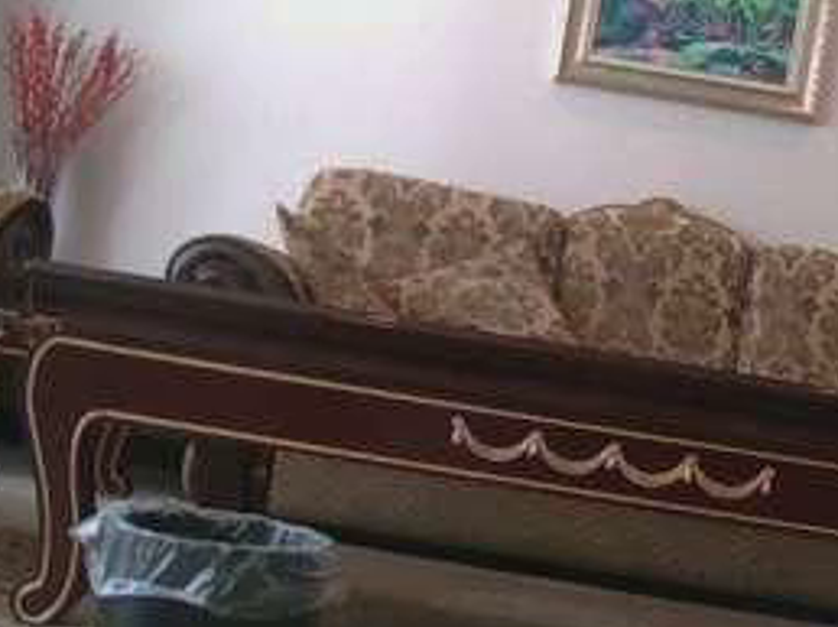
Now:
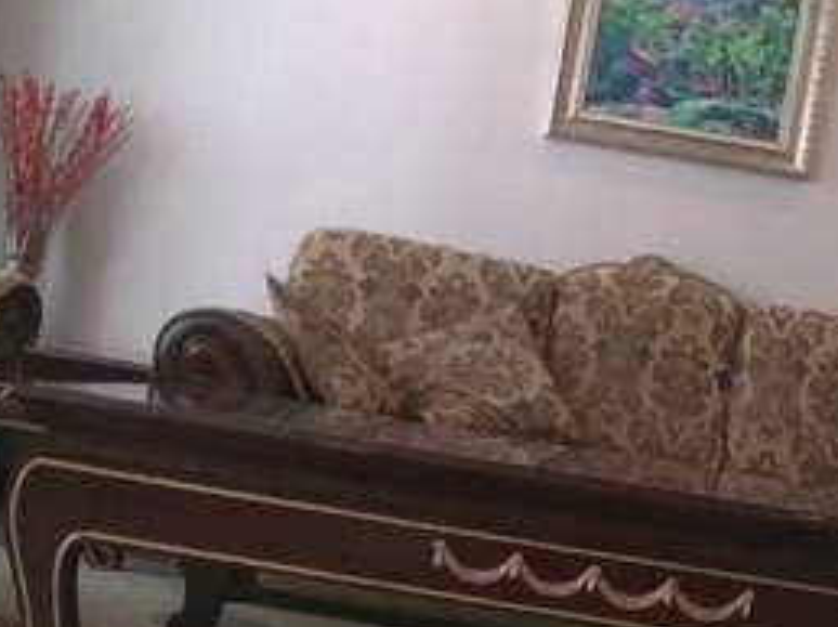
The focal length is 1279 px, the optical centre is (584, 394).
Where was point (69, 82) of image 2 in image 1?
[78, 25]
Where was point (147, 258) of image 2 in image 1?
[154, 203]
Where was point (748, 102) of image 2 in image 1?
[757, 45]
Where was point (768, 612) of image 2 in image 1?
[788, 490]
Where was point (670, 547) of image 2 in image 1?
[691, 426]
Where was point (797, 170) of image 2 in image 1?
[805, 113]
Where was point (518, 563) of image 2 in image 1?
[537, 441]
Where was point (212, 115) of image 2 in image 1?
[220, 59]
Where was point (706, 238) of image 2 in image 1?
[714, 182]
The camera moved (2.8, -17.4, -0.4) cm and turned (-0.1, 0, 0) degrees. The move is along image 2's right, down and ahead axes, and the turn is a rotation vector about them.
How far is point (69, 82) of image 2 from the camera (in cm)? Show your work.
Same point in image 1: (78, 25)
Lens distortion: small
With the camera's turn undone = (78, 25) rotated by (0.1, 0, 0) degrees = (78, 23)
Shift in y = 23 − 82 = -59 px
Pixels from centre = 23 − 394 = -371 px
Depth = (focal length × move down − pixels from centre × move ahead) / shift = (1279 × (-17.4) − (-371) × (-0.4)) / (-59) = (-22254.6 − 148.4) / (-59) = -22403 / (-59) = 379.7 cm
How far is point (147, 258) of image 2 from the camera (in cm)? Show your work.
Same point in image 1: (154, 203)
Lens distortion: small
With the camera's turn undone = (154, 203) rotated by (0.1, 0, 0) degrees = (154, 201)
Shift in y = 201 − 258 = -57 px
Pixels from centre = 201 − 394 = -193 px
Depth = (focal length × move down − pixels from centre × move ahead) / shift = (1279 × (-17.4) − (-193) × (-0.4)) / (-57) = (-22254.6 − 77.2) / (-57) = -22331.8 / (-57) = 391.8 cm
